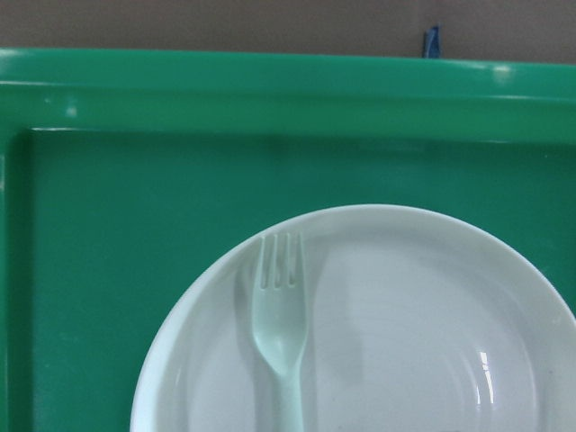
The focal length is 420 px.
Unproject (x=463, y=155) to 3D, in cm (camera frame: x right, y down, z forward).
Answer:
(7.5, -2.7, 18.0)

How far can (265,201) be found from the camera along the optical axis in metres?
0.179

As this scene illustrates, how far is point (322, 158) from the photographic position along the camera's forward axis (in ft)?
0.585

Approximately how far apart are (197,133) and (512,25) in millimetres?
143

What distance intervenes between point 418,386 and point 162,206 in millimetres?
135

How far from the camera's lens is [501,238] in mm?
182

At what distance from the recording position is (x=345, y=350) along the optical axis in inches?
7.05

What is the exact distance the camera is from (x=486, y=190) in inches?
7.13

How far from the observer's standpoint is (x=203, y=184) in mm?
178

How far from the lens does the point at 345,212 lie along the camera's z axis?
0.163 meters

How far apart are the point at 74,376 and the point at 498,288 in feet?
0.608

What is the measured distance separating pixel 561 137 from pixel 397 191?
0.236ft

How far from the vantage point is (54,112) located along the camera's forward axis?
162 mm

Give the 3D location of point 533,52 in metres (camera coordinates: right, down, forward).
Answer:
(0.105, -0.071, 0.180)

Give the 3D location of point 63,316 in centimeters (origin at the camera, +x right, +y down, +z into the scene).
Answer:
(-9.6, 4.2, 17.9)

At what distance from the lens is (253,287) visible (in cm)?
17.0

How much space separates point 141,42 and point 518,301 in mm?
193

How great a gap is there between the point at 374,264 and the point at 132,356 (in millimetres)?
111
